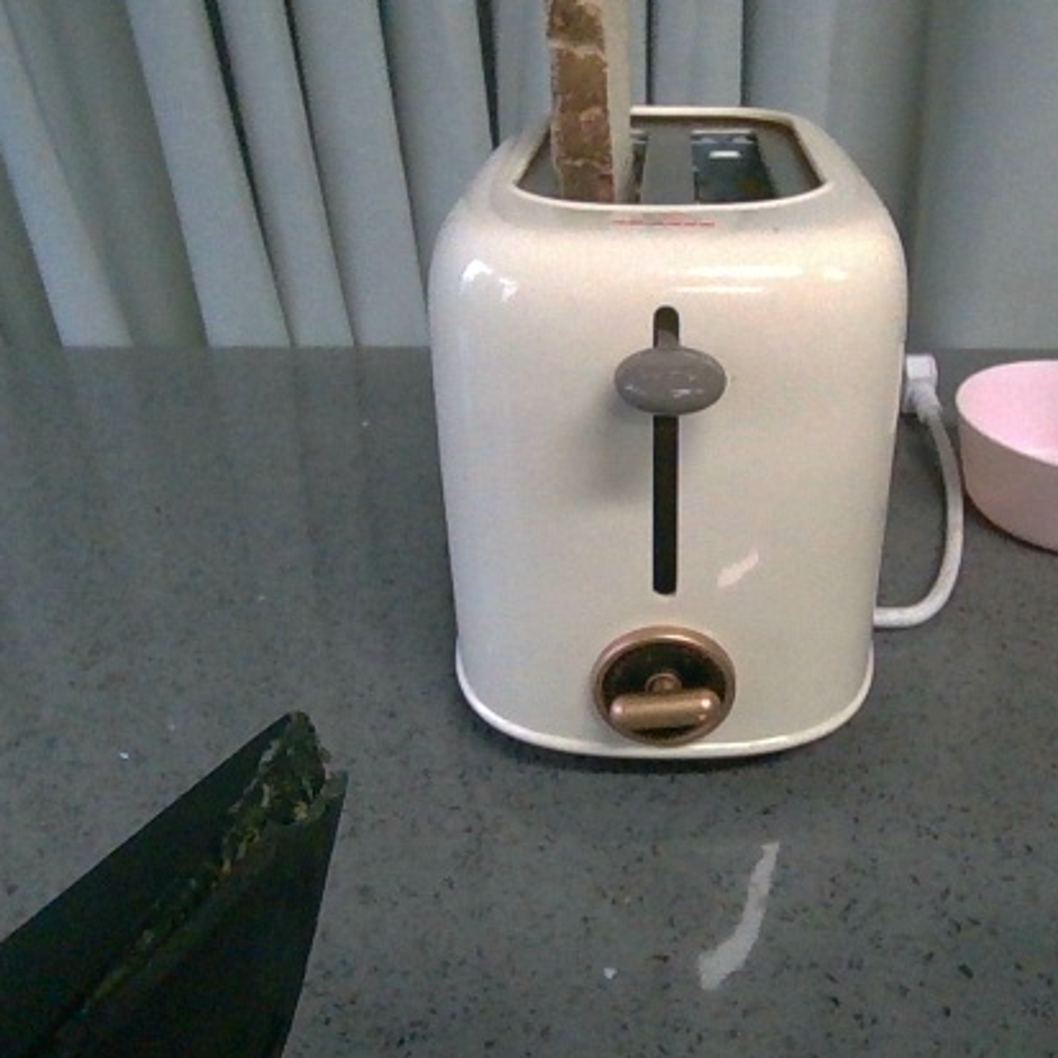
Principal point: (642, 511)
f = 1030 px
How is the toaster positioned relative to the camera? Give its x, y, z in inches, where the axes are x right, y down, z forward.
0.2, -1.2, 8.5
